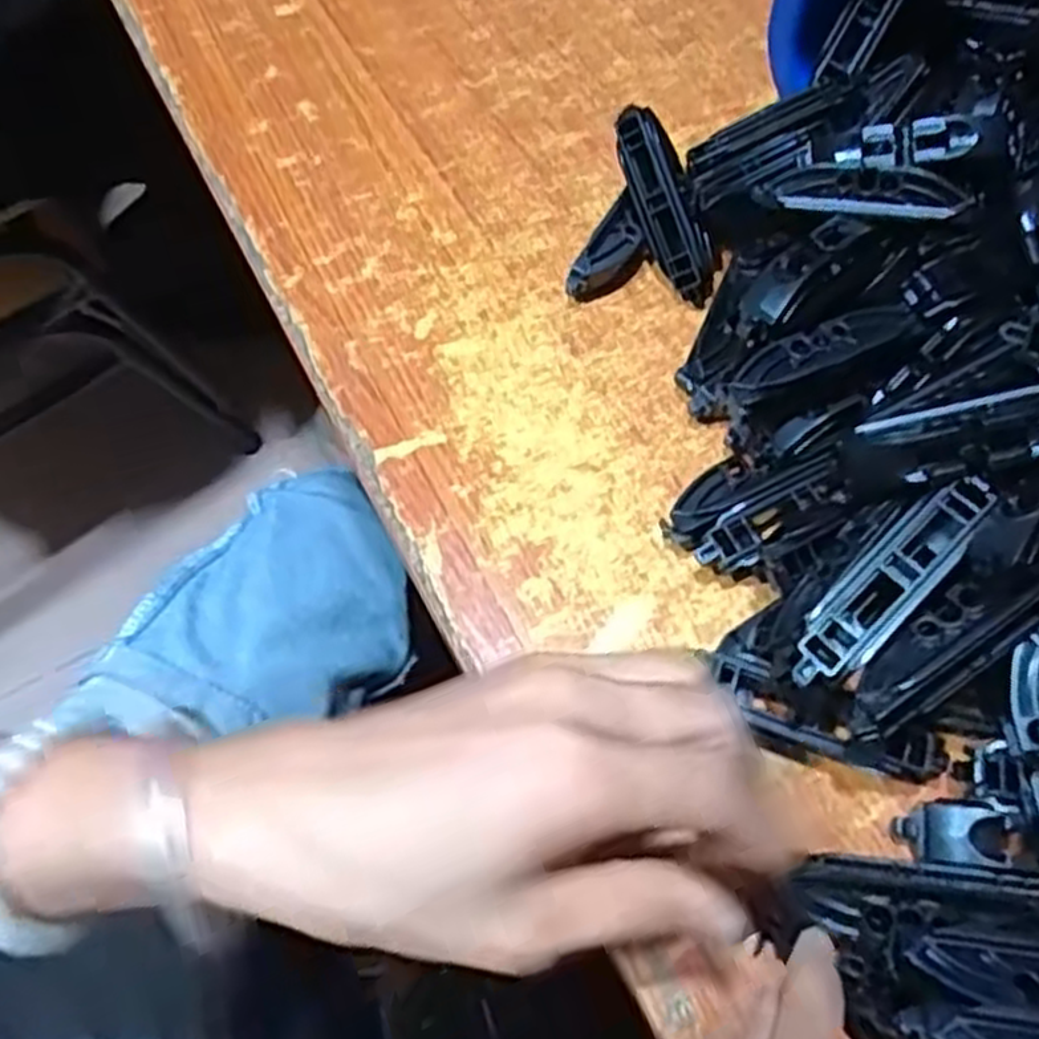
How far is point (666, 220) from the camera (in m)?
0.38
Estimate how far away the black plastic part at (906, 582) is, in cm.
27.5
